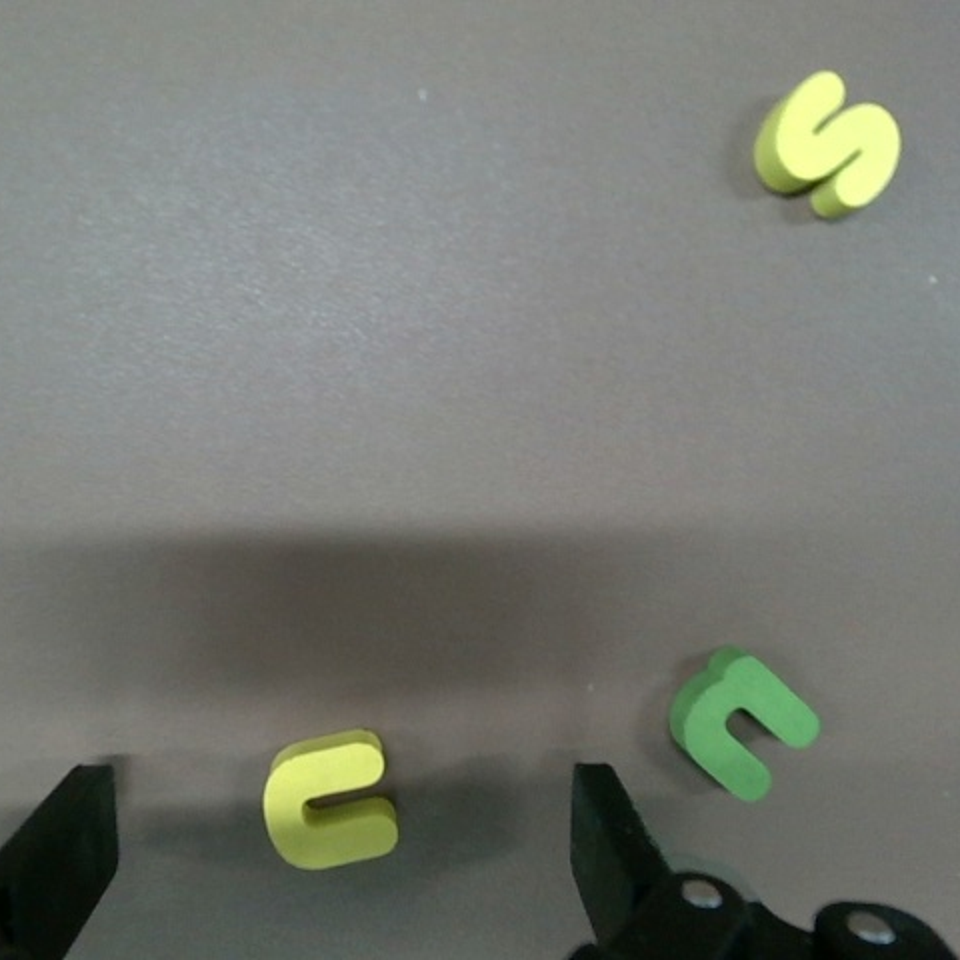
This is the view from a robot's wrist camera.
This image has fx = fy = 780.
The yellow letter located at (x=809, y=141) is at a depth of 14.3 centimeters.
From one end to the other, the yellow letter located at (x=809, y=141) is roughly 2.5 centimeters.
